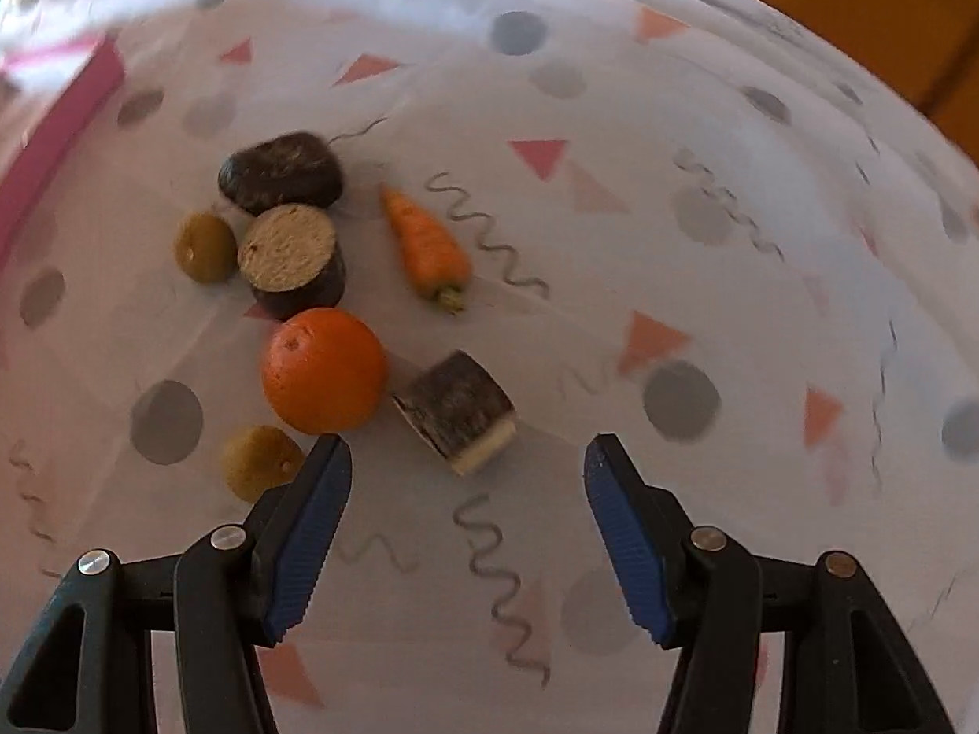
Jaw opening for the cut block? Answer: about 24 millimetres
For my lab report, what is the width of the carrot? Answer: about 19 millimetres
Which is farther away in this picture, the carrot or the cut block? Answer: the carrot
